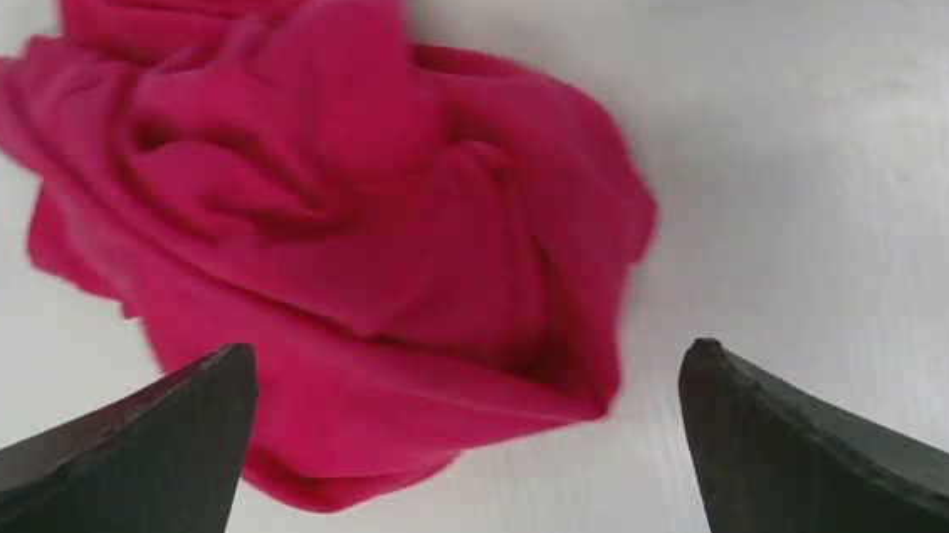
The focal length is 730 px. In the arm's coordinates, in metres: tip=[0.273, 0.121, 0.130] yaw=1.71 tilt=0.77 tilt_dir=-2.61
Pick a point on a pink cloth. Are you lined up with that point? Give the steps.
Pink cloth: pixel (338, 194)
Going straight down, the gripper lands at: (551, 275)
Gap right in the image ≈ -0.062 m
Gap up in the image ≈ 0.025 m
Image right, in the arm's axes = (cos(yaw), sin(yaw)) = (cos(1.71), sin(1.71)) = (-0.139, 0.990)
Image up, in the arm's axes = (-sin(yaw), cos(yaw)) = (-0.990, -0.139)
Move = gap right · image right + gap up · image up = -0.062 · (-0.139, 0.990) + 0.025 · (-0.990, -0.139) = (-0.016, -0.065) m
Goal = tip + move = (0.273, 0.121) + (-0.016, -0.065) = (0.257, 0.056) m
Length of the move = √((-0.016)² + (-0.065)²) = 0.067 m
Lined up (within 0.02 m)? 0.067 ≥ 0.02, so no
